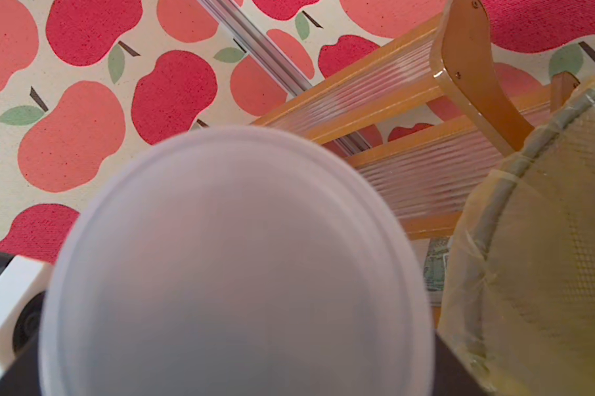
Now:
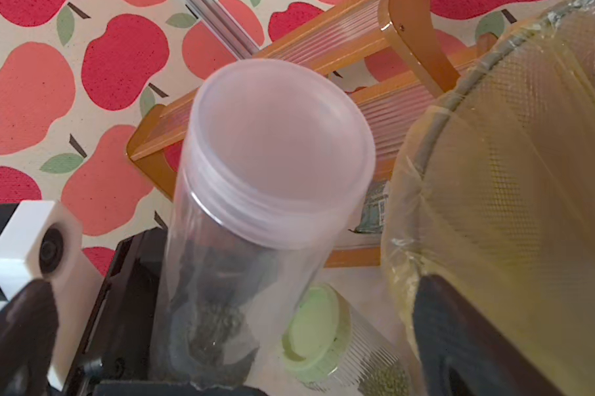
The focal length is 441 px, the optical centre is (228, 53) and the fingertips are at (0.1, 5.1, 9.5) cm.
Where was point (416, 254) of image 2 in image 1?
[479, 357]
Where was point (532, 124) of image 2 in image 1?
out of view
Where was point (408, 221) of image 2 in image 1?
[468, 313]
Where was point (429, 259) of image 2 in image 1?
[495, 365]
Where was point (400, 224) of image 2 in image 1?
[459, 316]
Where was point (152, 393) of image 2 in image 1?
out of view
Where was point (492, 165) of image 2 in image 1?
[573, 240]
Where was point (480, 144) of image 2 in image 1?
[556, 216]
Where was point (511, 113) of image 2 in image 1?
[593, 179]
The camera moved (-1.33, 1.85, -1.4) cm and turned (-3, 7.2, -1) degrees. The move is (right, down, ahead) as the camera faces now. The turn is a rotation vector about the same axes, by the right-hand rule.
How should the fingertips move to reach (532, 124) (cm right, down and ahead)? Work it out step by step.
Match in image 1: out of view, so can't triangulate
Depth ~ 28.1 cm
Right of the camera ~ 19.3 cm
Down from the camera ~ 4.2 cm
From the fingertips = (right, down, depth) - fingertips = (19.3, 4.2, 28.1) - (0.1, 5.1, 9.5) = (19.2, -0.9, 18.6) cm
Between the fingers? no
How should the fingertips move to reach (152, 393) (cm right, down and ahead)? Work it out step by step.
Match in image 1: out of view, so can't triangulate
Depth ~ 17.3 cm
Right of the camera ~ -3.0 cm
Down from the camera ~ 12.5 cm
From the fingertips = (right, down, depth) - fingertips = (-3.0, 12.5, 17.3) - (0.1, 5.1, 9.5) = (-3.1, 7.4, 7.8) cm
Between the fingers? no
